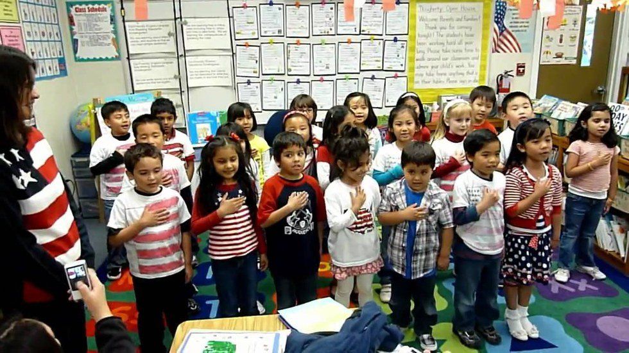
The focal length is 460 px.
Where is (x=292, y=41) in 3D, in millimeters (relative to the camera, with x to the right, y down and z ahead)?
(-191, -1198, 4102)

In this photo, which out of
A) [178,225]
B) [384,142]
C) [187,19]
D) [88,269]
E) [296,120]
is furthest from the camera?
[187,19]

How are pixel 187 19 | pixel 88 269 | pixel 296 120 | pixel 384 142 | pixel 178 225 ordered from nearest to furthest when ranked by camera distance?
pixel 88 269 < pixel 178 225 < pixel 296 120 < pixel 384 142 < pixel 187 19

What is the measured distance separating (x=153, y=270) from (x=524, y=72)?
3.87 m

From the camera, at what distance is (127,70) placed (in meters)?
4.05

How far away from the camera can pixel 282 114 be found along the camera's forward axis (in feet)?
11.3

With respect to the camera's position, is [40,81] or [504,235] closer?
[504,235]

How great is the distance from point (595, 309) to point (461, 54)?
8.30ft

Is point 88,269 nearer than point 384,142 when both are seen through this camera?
Yes

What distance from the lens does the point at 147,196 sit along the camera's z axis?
6.31 feet

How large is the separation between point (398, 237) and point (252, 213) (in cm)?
67

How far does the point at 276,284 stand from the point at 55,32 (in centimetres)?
306

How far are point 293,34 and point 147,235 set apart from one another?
2.69 meters

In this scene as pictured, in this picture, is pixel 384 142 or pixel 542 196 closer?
pixel 542 196

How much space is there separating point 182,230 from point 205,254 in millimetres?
1499

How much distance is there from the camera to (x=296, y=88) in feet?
13.9

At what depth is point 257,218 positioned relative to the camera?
2031 mm

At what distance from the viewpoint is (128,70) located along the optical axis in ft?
13.3

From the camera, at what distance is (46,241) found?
4.11 ft

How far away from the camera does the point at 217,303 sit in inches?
107

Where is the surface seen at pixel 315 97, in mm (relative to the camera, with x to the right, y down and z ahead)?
(9, -731, 4238)

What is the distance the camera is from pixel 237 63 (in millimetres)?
4105

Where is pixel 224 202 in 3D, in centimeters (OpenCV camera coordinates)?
(-38, 11, 196)
